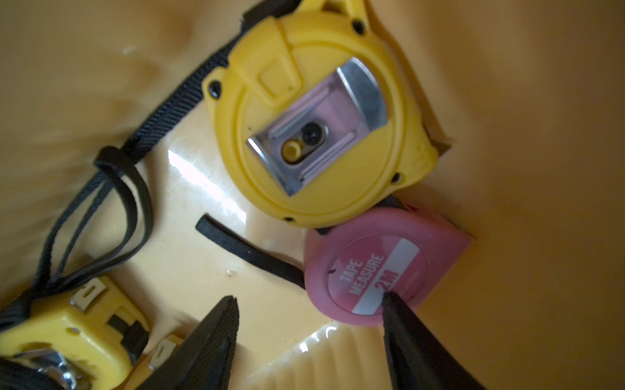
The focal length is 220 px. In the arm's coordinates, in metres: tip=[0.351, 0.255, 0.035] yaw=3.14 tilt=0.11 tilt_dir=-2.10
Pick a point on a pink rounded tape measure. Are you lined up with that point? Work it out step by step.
Pink rounded tape measure: at (394, 249)
Going straight down, the gripper lands at: (307, 279)
Offset right in the picture ≈ 0.033 m
Offset up in the picture ≈ 0.030 m
Picture right, in the arm's axes = (cos(yaw), sin(yaw)) = (cos(3.14), sin(3.14)) = (-1.000, 0.002)
Picture up, in the arm's axes = (-sin(yaw), cos(yaw)) = (-0.002, -1.000)
Move = offset right × picture right + offset up × picture up = 0.033 × (-1.000, 0.002) + 0.030 × (-0.002, -1.000) = (-0.033, -0.030) m
Target = tip + move = (0.351, 0.255) + (-0.033, -0.030) = (0.318, 0.225) m
Length of the move = √((-0.033)² + (-0.030)²) = 0.045 m
Lined up (within 0.02 m)? 0.045 ≥ 0.02, so no
